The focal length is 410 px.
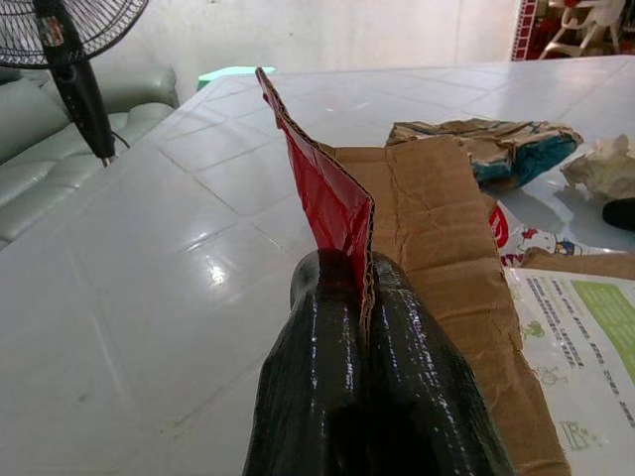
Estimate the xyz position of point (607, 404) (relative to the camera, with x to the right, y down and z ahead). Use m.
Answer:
(0.092, 0.053, 0.129)

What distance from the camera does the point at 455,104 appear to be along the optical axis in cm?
52.4

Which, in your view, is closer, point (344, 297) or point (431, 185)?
point (344, 297)

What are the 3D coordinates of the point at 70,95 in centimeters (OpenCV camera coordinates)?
(-43.7, -24.8, 70.0)

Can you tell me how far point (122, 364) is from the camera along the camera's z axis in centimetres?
18.7

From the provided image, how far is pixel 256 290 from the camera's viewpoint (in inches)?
8.93

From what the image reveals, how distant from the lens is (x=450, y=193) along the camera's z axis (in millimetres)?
141

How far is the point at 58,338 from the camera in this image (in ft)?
0.665

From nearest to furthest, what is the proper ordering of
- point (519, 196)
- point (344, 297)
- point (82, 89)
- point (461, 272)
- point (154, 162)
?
point (344, 297), point (461, 272), point (519, 196), point (154, 162), point (82, 89)

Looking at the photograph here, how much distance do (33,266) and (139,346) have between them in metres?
0.122

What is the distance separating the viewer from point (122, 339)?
0.200 meters

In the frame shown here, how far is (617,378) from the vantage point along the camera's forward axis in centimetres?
13.6

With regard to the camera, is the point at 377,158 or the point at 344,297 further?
the point at 377,158

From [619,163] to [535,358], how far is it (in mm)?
192

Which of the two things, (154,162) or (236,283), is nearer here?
(236,283)

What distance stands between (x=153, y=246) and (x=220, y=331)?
10.2 cm

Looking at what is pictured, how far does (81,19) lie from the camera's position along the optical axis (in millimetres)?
639

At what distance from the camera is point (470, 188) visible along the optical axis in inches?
5.56

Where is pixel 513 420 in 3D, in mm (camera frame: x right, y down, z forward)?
(44, 42, 93)

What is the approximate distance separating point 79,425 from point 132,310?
2.66 inches

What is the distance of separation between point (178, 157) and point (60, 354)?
0.862ft

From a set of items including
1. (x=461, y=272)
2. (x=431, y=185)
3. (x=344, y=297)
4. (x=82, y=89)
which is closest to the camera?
(x=344, y=297)

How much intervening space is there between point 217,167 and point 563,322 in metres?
0.317
